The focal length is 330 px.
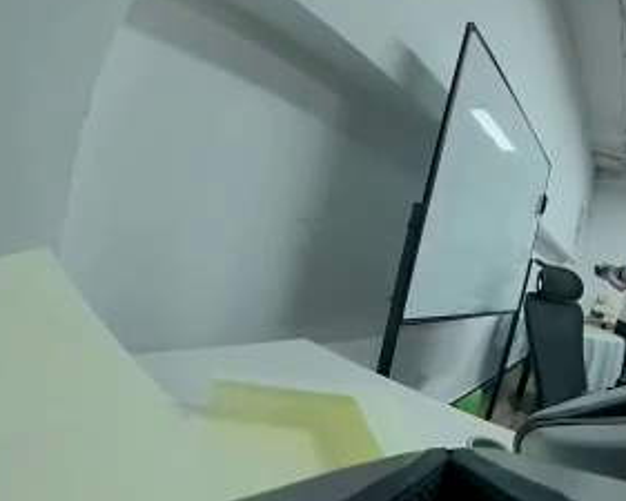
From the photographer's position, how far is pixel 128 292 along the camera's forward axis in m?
0.718

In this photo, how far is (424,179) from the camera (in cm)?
127.8

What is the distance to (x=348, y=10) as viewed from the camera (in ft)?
2.413

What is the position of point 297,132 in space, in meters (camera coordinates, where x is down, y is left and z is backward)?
(-0.309, 0.050, -0.904)

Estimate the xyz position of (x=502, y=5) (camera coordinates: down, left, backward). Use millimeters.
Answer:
(-1151, -745, -1195)

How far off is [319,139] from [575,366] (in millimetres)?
1300

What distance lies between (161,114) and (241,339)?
22.01 inches

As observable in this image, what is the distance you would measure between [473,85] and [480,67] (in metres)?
0.075

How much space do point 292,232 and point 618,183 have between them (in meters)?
4.817

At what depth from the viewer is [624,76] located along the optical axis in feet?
6.401

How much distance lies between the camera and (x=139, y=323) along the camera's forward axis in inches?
29.15

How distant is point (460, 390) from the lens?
6.292ft

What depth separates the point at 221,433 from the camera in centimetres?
38.4

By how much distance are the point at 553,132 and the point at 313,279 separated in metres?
2.217

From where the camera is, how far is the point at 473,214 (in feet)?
3.314

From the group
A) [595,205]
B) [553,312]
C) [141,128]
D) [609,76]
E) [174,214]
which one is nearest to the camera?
[141,128]

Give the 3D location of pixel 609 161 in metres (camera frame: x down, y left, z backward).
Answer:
(-1.364, -3.820, -3.305)

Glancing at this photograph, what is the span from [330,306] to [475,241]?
1.766ft

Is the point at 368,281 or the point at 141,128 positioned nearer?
the point at 141,128

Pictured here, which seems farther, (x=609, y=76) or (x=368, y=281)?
(x=609, y=76)

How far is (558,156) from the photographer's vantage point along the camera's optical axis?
2202mm

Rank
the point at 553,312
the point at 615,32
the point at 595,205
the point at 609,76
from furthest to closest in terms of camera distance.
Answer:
the point at 595,205 > the point at 609,76 > the point at 615,32 > the point at 553,312

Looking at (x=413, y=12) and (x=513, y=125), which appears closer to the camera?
(x=413, y=12)
